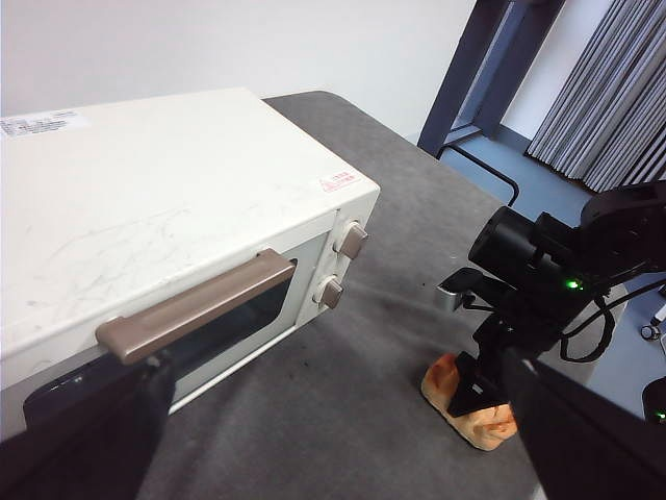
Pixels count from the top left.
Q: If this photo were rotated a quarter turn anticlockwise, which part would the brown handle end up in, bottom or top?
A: bottom
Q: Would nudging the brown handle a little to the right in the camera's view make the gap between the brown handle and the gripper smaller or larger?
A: smaller
